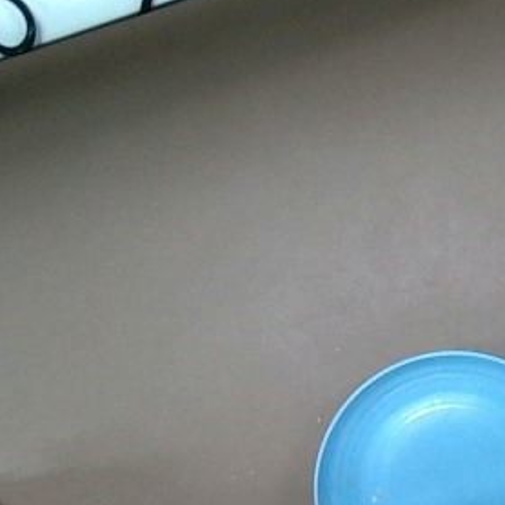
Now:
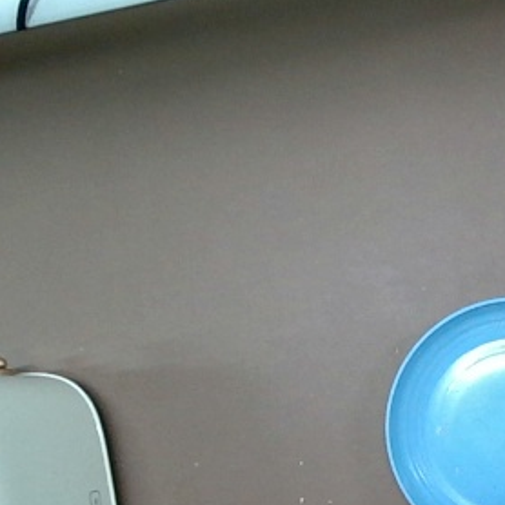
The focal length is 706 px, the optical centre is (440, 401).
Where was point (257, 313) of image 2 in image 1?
[161, 397]
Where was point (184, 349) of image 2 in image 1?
[88, 446]
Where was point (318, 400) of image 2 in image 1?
[242, 482]
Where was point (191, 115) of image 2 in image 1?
[55, 187]
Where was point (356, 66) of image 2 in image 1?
[231, 111]
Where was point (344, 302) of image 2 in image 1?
[254, 374]
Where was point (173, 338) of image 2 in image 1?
[74, 436]
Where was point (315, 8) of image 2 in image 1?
[175, 50]
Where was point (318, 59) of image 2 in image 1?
[187, 108]
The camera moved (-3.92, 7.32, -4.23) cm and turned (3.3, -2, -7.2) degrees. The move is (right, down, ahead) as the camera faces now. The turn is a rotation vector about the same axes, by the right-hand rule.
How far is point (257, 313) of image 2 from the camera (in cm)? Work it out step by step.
Match in image 1: (161, 397)
Lens distortion: small
Corrected for the turn = (161, 397) rotated by (-3.3, 2, 7.2) degrees = (189, 404)
Shift in y = 404 − 313 = 91 px
Pixels from centre = 404 − 401 = 3 px
Depth = (focal length × move down − pixels from centre × move ahead) / shift = (706 × 7.32 − 3 × (-4.23)) / 91 = (5167.92 − (-12.69)) / 91 = 5180.61 / 91 = 56.9 cm
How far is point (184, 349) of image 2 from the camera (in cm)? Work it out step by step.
Match in image 1: (88, 446)
Lens distortion: small
Corrected for the turn = (88, 446) rotated by (-3.3, 2, 7.2) degrees = (112, 443)
Shift in y = 443 − 349 = 94 px
Pixels from centre = 443 − 401 = 42 px
Depth = (focal length × move down − pixels from centre × move ahead) / shift = (706 × 7.32 − 42 × (-4.23)) / 94 = (5167.92 − (-177.66)) / 94 = 5345.58 / 94 = 56.9 cm
